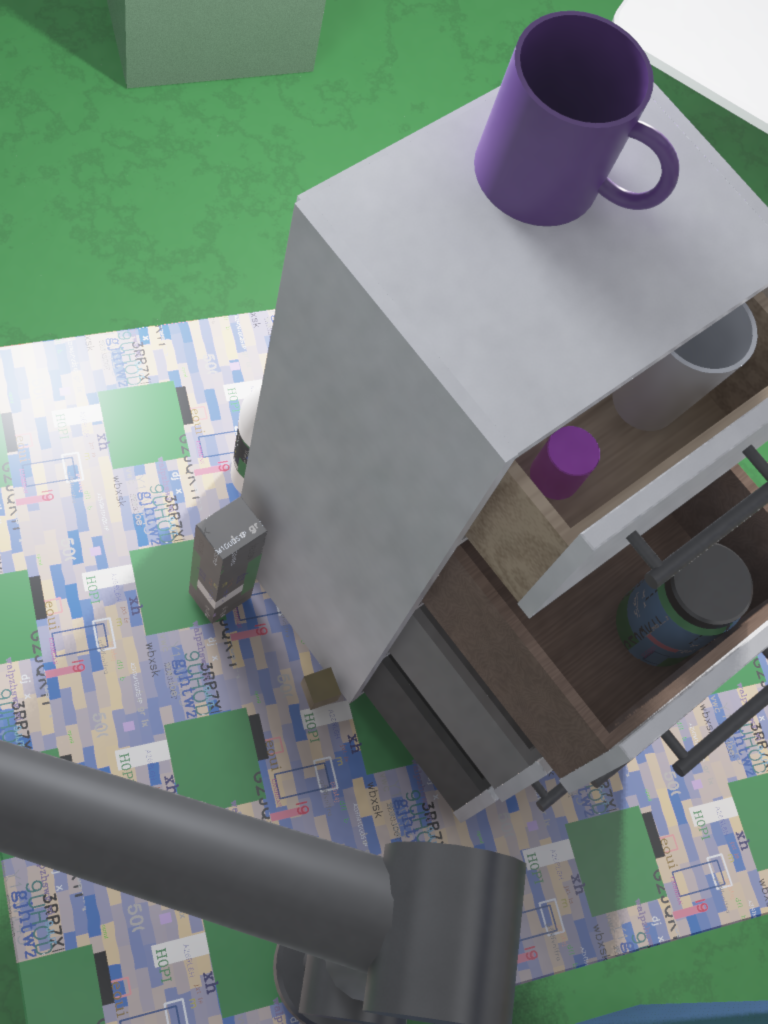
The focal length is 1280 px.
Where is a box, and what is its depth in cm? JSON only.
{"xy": [226, 559], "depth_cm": 106.8}
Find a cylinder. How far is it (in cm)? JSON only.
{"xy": [565, 462], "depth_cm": 81.6}
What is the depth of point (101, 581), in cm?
123.1
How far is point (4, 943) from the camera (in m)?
1.841
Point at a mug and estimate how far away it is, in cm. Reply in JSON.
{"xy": [555, 149], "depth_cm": 69.5}
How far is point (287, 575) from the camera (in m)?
1.163
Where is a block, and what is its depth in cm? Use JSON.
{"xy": [320, 688], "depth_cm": 120.1}
